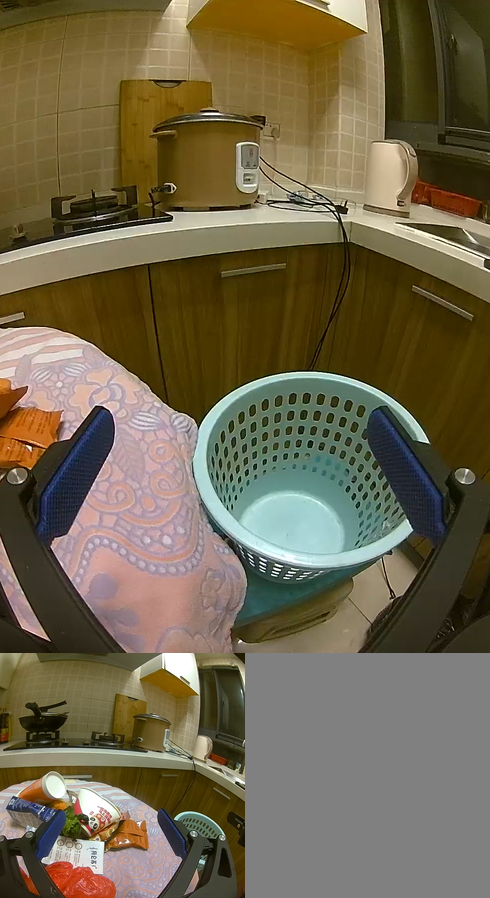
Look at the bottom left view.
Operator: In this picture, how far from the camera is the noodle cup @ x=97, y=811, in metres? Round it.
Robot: 0.19m
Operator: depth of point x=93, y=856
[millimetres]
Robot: 132mm
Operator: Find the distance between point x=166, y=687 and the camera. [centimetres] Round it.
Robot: 89cm
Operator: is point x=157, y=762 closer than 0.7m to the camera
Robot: yes
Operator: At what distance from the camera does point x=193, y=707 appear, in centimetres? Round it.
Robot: 98cm
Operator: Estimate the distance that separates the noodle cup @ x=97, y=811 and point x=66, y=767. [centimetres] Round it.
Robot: 27cm
